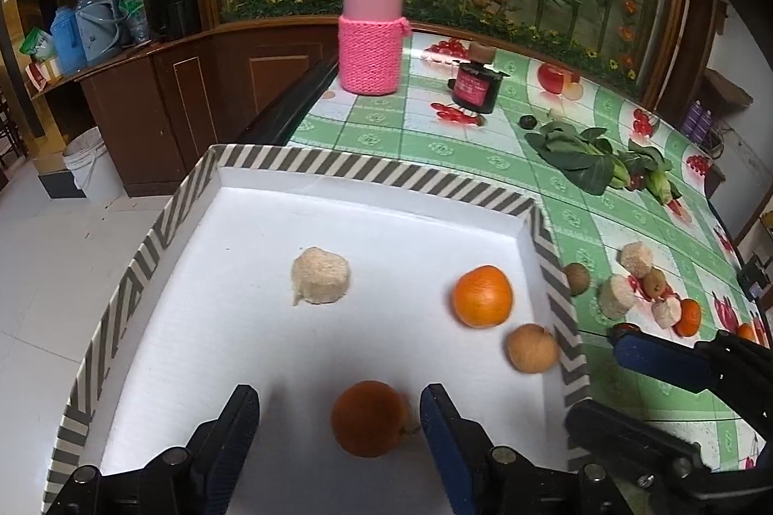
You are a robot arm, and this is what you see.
Prompt: Compared to the orange at pixel 481,298, does the beige chunk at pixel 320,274 lie to the left or the right in this wrist-camera image?
Response: Left

Prompt: Which is it in the photo: is the beige chunk to the left or to the right of the dark jar?
Response: Left

Prompt: Is the beige chunk wider than 1 centimeter in width? Reply YES or NO.
Response: YES

